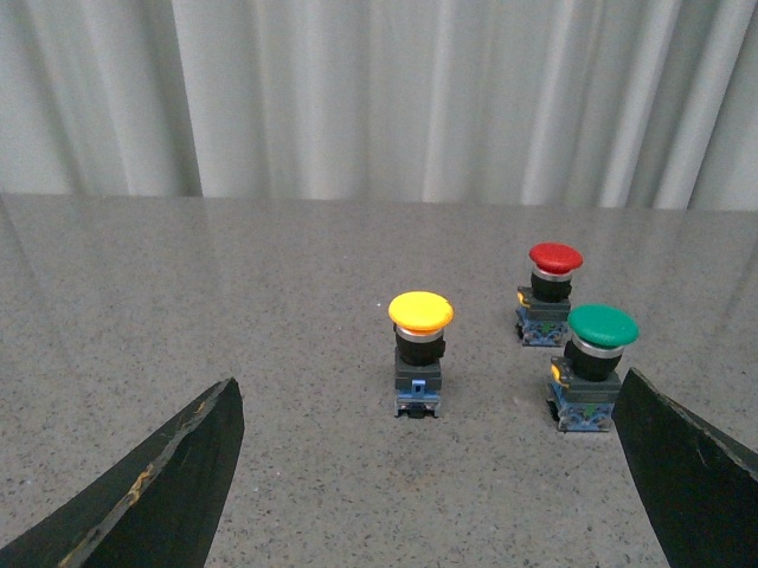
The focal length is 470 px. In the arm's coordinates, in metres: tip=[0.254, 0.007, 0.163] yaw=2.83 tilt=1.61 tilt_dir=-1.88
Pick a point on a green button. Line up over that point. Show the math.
Green button: pixel (592, 368)
Going straight down, the gripper lands: below the image
Offset right in the image ≈ 0.118 m
Offset up in the image ≈ 0.139 m
Image right, in the arm's axes = (cos(yaw), sin(yaw)) = (cos(2.83), sin(2.83)) = (-0.952, 0.307)
Image up, in the arm's axes = (-sin(yaw), cos(yaw)) = (-0.307, -0.952)
Move = offset right · image right + offset up · image up = 0.118 · (-0.952, 0.307) + 0.139 · (-0.307, -0.952) = (-0.155, -0.096) m
New position = tip + move = (0.254, 0.007) + (-0.155, -0.096) = (0.099, -0.089) m
Length of the move = √((-0.155)² + (-0.096)²) = 0.182 m
Lined up already (within 0.02 m)? 0.182 ≥ 0.02, so no
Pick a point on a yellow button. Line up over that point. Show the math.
Yellow button: pixel (421, 355)
Going straight down, the gripper lands: below the image
Offset right in the image ≈ 0.020 m
Offset up in the image ≈ 0.153 m
Image right, in the arm's axes = (cos(yaw), sin(yaw)) = (cos(2.83), sin(2.83)) = (-0.952, 0.307)
Image up, in the arm's axes = (-sin(yaw), cos(yaw)) = (-0.307, -0.952)
Move = offset right · image right + offset up · image up = 0.020 · (-0.952, 0.307) + 0.153 · (-0.307, -0.952) = (-0.066, -0.140) m
New position = tip + move = (0.254, 0.007) + (-0.066, -0.140) = (0.188, -0.133) m
Length of the move = √((-0.066)² + (-0.140)²) = 0.155 m
Lined up already (within 0.02 m)? 0.155 ≥ 0.02, so no
